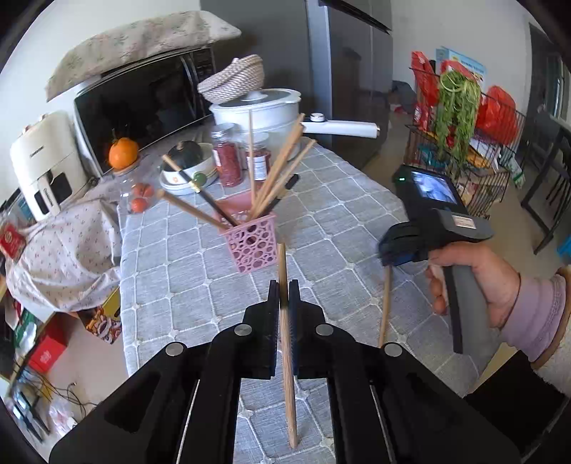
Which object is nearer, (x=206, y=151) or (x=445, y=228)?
(x=445, y=228)

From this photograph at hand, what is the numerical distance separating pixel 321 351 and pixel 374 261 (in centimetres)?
29.0

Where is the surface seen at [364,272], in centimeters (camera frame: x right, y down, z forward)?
(12.4, 6.0, 32.4)

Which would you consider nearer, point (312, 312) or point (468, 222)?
point (312, 312)

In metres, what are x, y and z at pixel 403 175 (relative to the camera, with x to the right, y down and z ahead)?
(0.134, -0.065, 0.217)

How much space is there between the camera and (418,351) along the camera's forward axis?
218 mm

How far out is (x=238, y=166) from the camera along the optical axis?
1.646ft

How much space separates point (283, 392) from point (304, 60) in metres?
0.809

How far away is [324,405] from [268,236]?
0.239 metres

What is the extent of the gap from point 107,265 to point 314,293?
25.54 inches

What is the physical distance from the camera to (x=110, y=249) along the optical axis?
53.2 centimetres

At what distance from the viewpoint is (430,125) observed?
1.496 ft

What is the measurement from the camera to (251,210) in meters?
0.323

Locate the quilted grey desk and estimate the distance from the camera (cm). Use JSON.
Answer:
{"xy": [200, 271], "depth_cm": 35.3}

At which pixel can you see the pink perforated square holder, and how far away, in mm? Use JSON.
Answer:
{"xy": [251, 243], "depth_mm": 307}

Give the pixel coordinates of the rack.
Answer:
(474, 150)

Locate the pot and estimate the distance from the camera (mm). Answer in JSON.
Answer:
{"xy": [260, 110], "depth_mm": 431}

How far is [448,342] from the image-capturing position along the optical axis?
0.214m

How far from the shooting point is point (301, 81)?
0.602 m

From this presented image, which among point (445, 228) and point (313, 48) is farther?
point (313, 48)

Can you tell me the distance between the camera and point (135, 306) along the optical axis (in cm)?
30.3
